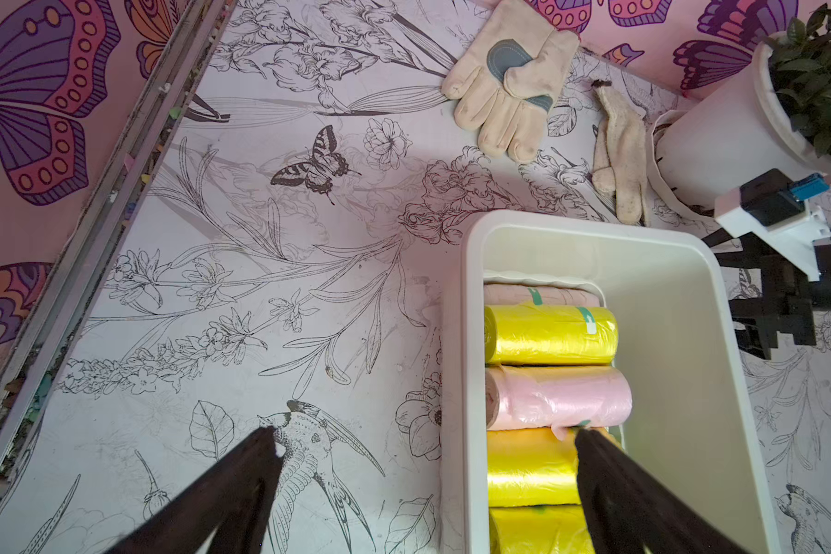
To bring the tool in line with the yellow roll seen at (531, 335), nudge it right.
In the pointing direction, the distance still to close between the jaws and the pink roll seen at (558, 399) is 113mm.
Along where the gripper points, the separation between its tips and the yellow roll seen at (531, 335) is 146mm.
Measured sideways from the fingers, the position of the storage box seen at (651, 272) is 199mm right.
The image puts the storage box at a depth of 277mm.
